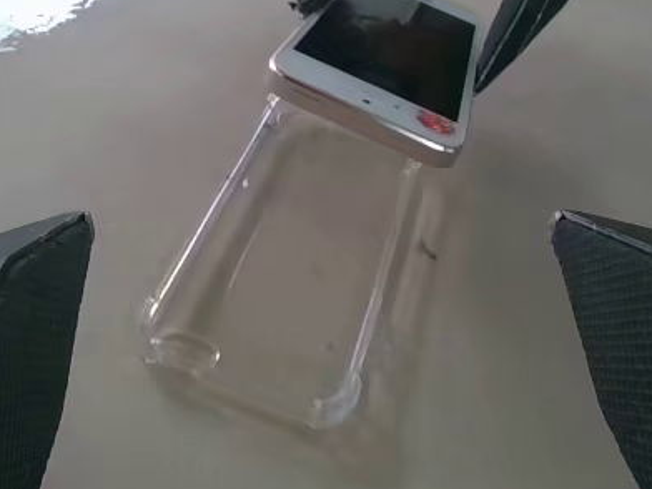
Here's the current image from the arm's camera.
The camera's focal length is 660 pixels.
Input: Is the separation between the smartphone @ (383, 57) and the camera under 40 cm?
Output: Yes.
Input: farther from camera: the surface at (436, 478) than the surface at (4, 75)?
Output: No.
Input: Is the surface at (230, 288) in front of the surface at (584, 232), as seen from the camera?
Output: No.
Input: distance camera the surface at (586, 310)
[cm] Roughly is fine.
Output: About 10 cm.
Input: Say how far the surface at (436, 478) is from the smartphone @ (383, 57). [cm] Roughly is fine.
Output: About 12 cm.
Input: Give me the direct distance from the surface at (230, 288) to the surface at (4, 75). [cm] Roughly is fine.
Output: About 11 cm.
Input: Kindly provide the distance between the surface at (584, 232) and the surface at (273, 280). [cm] Roughly is fine.
Output: About 11 cm.
Input: the depth at the surface at (273, 280) in cm? Roughly is fine.
Output: About 19 cm.
